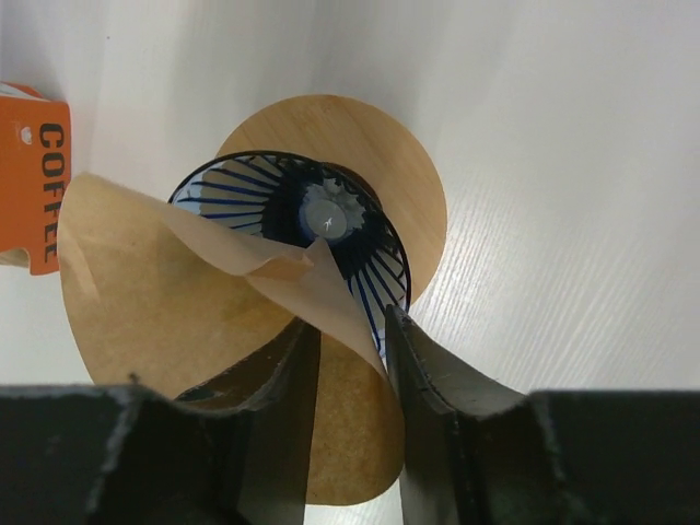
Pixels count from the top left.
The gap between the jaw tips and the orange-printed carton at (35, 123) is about 27 cm.
